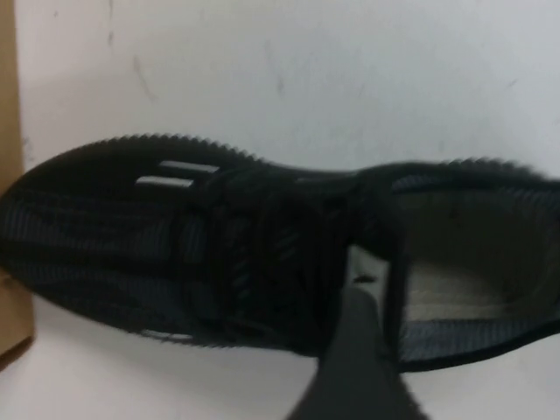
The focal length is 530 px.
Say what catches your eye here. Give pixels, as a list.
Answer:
- shoe [176,236]

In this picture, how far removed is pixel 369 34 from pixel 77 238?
0.169 meters

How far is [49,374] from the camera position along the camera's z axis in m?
0.287

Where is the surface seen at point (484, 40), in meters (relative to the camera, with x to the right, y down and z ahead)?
(0.100, -0.085, 0.256)

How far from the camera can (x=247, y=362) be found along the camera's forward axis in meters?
0.281

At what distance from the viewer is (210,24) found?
261 mm

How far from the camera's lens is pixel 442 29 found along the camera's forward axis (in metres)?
0.256

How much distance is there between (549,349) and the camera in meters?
0.272

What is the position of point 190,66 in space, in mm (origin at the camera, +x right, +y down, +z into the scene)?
(-43, -75, 264)

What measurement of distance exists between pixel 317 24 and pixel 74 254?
15.9 cm

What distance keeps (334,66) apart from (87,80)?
0.407 ft

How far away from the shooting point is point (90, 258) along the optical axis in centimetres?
24.5

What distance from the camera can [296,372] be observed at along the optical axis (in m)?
0.280

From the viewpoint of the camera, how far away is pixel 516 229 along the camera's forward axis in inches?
9.41

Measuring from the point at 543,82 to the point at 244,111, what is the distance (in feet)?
0.477
